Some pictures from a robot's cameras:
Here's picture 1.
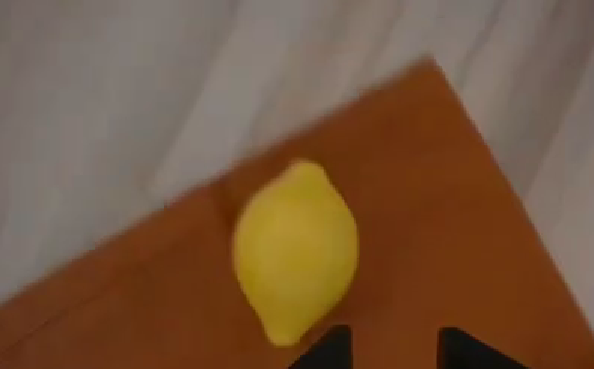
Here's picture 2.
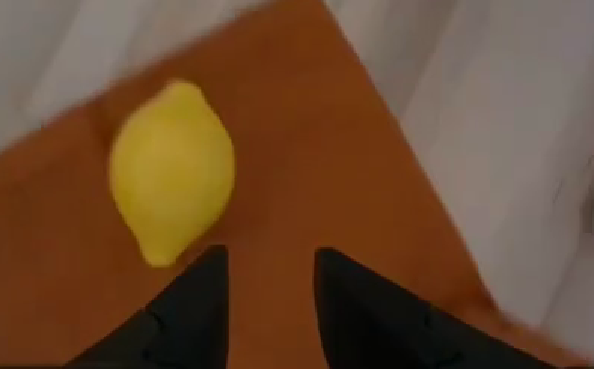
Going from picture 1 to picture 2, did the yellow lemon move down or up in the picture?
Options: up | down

up

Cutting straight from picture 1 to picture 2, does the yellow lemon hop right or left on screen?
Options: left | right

left

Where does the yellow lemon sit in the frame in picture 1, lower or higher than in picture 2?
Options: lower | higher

lower

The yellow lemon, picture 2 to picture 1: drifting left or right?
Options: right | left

right

